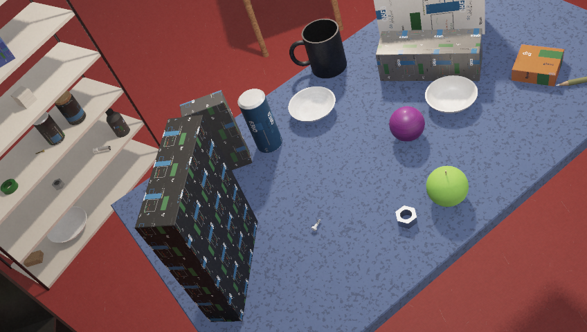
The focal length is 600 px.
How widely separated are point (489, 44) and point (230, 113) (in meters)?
0.56

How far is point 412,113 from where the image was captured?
1.09 metres

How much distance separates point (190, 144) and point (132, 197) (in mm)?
415

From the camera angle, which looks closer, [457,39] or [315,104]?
[457,39]

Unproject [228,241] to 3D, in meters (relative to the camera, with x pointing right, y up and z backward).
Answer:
(-0.102, -0.118, -0.945)

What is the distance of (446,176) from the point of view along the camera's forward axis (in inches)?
38.60

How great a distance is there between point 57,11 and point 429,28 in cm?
141.3

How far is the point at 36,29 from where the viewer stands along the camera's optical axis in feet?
6.76

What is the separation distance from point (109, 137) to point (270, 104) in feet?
4.57

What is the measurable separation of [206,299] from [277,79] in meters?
1.94

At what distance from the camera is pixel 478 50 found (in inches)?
44.58

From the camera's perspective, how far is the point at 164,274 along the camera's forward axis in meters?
1.07

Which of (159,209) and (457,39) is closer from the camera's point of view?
(159,209)

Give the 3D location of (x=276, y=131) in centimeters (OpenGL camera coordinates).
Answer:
(-3.3, 6.8, -117.0)

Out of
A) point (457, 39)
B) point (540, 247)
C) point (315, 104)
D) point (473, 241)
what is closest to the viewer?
point (473, 241)

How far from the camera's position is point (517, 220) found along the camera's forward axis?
6.600 feet

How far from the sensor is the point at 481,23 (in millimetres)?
1240

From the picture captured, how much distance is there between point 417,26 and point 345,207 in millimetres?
453

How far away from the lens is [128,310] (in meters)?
2.17

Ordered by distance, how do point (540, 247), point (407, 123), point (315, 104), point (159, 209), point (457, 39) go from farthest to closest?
point (540, 247) → point (315, 104) → point (457, 39) → point (407, 123) → point (159, 209)

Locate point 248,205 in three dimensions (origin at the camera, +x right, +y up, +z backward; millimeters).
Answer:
(-79, -68, -1051)

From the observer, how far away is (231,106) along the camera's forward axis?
2725 mm
